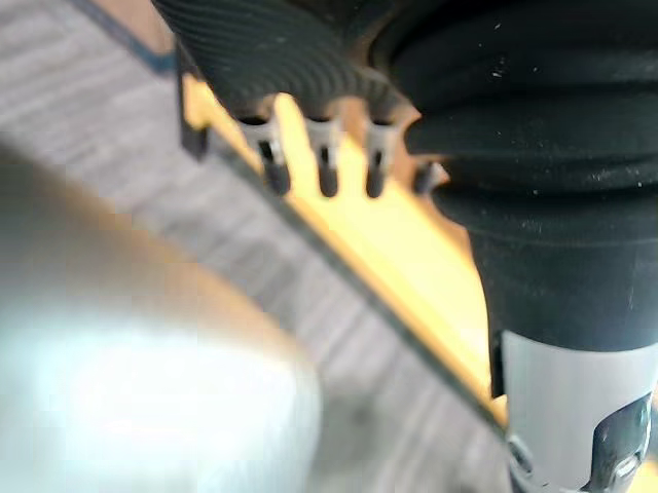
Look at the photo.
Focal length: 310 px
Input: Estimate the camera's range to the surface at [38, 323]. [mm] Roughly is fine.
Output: Roughly 73 mm.
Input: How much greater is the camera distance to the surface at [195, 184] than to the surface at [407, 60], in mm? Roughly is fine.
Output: Approximately 545 mm.
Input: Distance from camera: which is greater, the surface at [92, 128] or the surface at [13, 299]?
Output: The surface at [92, 128], by depth.
